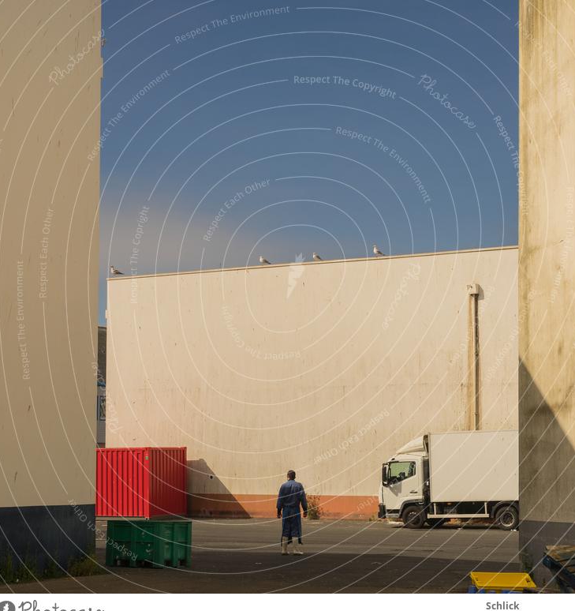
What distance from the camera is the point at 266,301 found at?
1525 inches

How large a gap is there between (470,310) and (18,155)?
22.3 m

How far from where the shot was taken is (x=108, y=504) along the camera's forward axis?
3798cm

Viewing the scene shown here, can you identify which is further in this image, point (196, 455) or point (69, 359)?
point (196, 455)

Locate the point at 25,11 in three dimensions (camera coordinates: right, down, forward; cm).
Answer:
(-385, -432, 1509)

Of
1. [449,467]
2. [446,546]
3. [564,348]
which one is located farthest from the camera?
[449,467]

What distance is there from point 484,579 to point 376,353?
2546 centimetres

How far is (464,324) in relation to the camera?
115 feet

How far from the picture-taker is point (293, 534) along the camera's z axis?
20537 millimetres

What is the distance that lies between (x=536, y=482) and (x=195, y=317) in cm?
2638

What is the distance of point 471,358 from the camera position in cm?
3460

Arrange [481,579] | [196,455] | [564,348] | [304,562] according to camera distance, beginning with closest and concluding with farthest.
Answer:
[481,579] → [564,348] → [304,562] → [196,455]

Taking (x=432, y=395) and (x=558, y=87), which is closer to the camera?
(x=558, y=87)

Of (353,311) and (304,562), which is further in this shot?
(353,311)

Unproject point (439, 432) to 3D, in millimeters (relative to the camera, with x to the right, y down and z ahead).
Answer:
(4966, 4155, 33468)

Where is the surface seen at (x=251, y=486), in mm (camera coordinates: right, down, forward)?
(-1361, 6792, 38567)

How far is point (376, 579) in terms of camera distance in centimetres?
1577

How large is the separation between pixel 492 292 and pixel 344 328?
5626 mm

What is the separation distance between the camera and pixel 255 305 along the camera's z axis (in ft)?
128

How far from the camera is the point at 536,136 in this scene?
50.2ft

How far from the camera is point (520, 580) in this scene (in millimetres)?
10873

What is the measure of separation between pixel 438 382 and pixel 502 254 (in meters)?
4.89

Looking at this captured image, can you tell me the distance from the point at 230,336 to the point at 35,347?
2441cm
